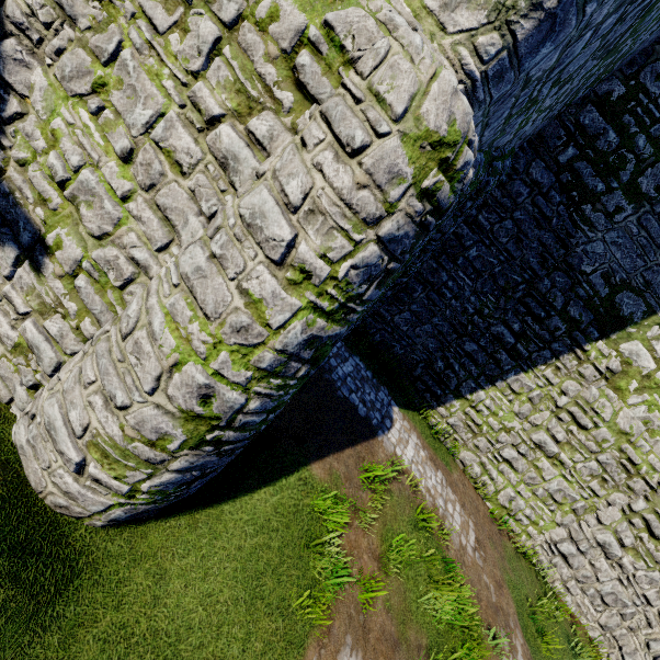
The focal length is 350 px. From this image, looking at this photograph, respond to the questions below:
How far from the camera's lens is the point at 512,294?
10.6m

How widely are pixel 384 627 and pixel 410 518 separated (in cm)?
212

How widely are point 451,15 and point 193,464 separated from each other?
4.88 metres

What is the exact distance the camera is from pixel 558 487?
11.2 meters

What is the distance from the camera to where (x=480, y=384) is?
36.2 ft

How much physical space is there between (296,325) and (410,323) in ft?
27.5

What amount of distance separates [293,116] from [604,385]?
11983 mm

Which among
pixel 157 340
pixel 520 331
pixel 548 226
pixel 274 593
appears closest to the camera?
pixel 157 340

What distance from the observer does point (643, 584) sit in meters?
11.2

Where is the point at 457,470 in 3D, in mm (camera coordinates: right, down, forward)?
(3995, 4401, 10999)

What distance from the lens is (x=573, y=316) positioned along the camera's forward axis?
33.5 feet

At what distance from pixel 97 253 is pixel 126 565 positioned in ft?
11.9

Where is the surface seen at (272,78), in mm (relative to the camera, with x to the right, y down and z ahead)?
(-497, -2175, 3012)

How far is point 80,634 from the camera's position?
3.58 m

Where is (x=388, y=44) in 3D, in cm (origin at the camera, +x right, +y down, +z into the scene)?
(46, -226, 275)

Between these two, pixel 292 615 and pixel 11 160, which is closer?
pixel 11 160

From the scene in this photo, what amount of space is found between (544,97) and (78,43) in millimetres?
6211

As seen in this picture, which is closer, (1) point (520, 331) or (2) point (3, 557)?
(2) point (3, 557)

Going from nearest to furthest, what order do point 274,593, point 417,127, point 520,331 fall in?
point 417,127, point 274,593, point 520,331

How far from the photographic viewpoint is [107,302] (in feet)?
12.1

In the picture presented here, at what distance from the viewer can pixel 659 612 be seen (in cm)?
1136

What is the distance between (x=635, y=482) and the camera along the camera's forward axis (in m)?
10.8

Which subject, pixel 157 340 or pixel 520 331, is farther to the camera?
pixel 520 331
